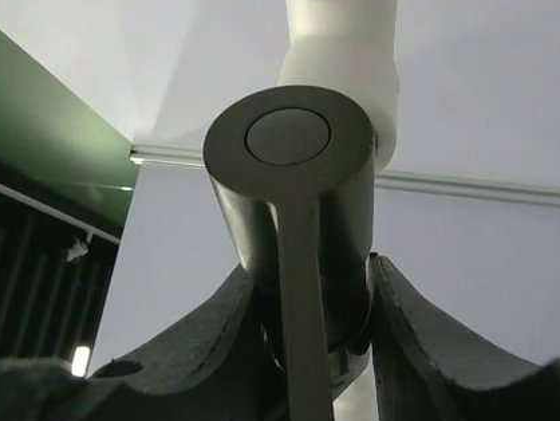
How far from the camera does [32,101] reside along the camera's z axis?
150.4 cm

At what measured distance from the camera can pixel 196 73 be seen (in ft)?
2.439

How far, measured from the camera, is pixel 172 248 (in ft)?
3.372

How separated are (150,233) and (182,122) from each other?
0.797 ft

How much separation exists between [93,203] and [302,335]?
256.0 cm

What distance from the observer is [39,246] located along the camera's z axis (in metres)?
2.468

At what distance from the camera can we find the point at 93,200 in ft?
8.008

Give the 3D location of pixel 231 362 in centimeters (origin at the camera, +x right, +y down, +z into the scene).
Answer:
(-0.8, 2.5, 8.6)

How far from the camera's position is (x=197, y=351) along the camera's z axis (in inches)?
3.29

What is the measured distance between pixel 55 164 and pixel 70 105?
63.1 cm

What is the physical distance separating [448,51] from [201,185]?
0.595 meters

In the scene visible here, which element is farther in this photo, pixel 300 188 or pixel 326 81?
pixel 326 81

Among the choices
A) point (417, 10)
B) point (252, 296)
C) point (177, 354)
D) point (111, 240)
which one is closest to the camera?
point (177, 354)

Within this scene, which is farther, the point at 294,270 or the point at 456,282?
the point at 456,282

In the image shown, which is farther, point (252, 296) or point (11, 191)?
point (11, 191)

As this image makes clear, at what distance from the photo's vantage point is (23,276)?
2.389 m

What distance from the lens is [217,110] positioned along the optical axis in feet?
2.785

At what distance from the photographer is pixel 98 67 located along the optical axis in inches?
31.08

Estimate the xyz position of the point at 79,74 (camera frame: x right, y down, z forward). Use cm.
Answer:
(-30.5, -20.9, 82.8)

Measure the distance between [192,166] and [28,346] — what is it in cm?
179.9

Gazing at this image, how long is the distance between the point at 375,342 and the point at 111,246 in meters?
2.934

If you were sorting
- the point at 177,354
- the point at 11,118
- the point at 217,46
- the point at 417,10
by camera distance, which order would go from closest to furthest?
1. the point at 177,354
2. the point at 417,10
3. the point at 217,46
4. the point at 11,118

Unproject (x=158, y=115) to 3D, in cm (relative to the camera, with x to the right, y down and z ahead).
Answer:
(-20.7, -16.3, 92.4)
